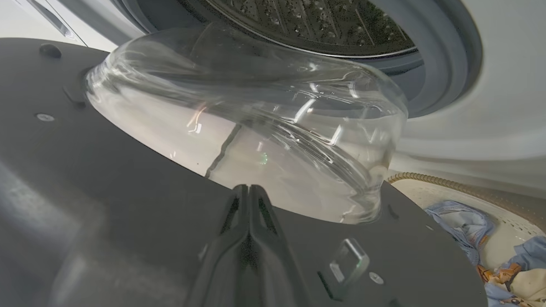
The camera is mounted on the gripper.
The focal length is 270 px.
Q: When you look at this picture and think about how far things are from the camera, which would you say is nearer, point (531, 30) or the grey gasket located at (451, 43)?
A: Point (531, 30).
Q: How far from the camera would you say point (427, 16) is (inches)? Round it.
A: About 6 in.
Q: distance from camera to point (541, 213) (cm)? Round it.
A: About 33 cm.
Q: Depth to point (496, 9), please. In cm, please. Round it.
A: About 12 cm.
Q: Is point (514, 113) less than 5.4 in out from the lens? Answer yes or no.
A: No.
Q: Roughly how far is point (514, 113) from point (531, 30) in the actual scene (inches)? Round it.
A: About 5 in.
